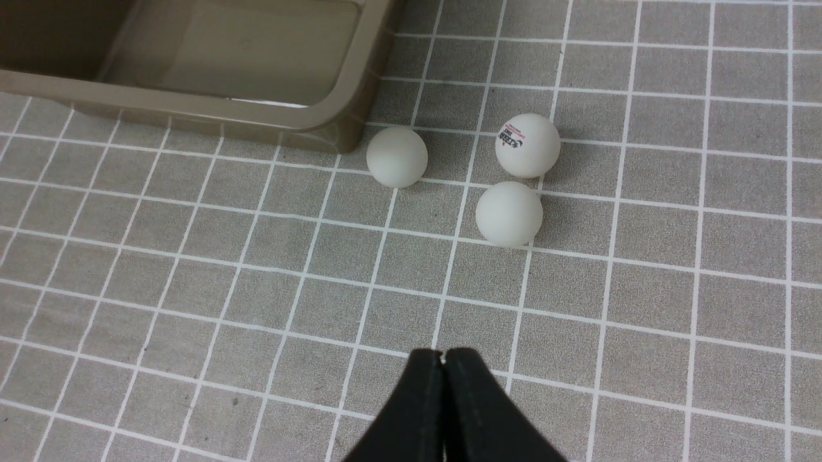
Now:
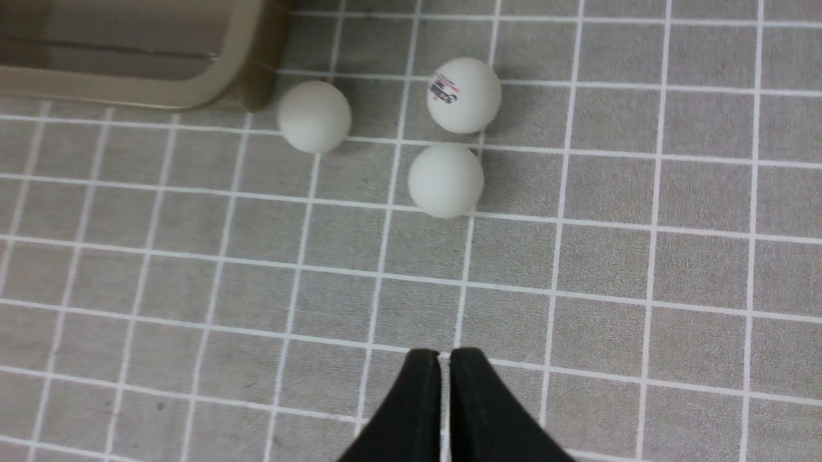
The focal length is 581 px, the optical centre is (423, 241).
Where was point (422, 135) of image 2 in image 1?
[488, 180]
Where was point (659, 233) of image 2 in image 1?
[701, 275]
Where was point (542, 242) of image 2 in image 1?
[593, 277]
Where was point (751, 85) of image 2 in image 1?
[784, 153]
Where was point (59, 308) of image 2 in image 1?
[154, 309]
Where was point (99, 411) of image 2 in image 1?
[177, 404]
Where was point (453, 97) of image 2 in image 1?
[519, 143]
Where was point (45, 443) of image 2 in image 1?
[124, 429]
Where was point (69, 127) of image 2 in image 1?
[184, 158]
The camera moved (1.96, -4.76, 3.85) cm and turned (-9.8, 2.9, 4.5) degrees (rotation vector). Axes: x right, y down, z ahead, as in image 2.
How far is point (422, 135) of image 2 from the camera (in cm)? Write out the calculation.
Match in image 1: (488, 180)
Lens distortion: small
With the camera's turn undone = (488, 180) rotated by (9.8, -2.9, -4.5) degrees = (451, 73)
Shift in y = 73 - 135 = -62 px
Pixels from centre = 73 - 241 = -168 px
Depth = (focal length · move down - pixels from centre · move ahead) / shift = (581 · (-4.76) - (-168) · 3.85) / (-62) = (-2765.56 - (-646.8)) / (-62) = -2118.76 / (-62) = 34.2 cm
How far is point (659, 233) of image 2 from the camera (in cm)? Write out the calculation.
Match in image 1: (701, 275)
Lens distortion: small
With the camera's turn undone = (701, 275) rotated by (9.8, -2.9, -4.5) degrees = (666, 155)
Shift in y = 155 - 233 = -78 px
Pixels from centre = 155 - 241 = -86 px
Depth = (focal length · move down - pixels from centre · move ahead) / shift = (581 · (-4.76) - (-86) · 3.85) / (-78) = (-2765.56 - (-331.1)) / (-78) = -2434.46 / (-78) = 31.2 cm
